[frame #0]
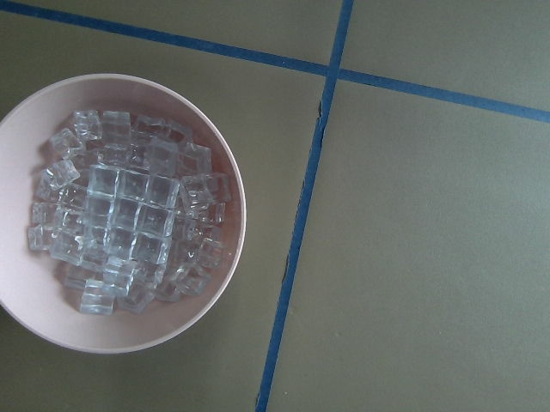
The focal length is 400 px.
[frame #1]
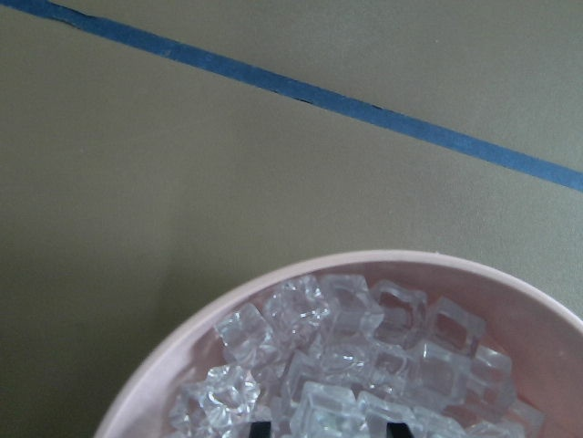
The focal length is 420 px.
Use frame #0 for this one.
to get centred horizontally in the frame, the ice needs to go right.
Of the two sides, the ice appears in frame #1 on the right.
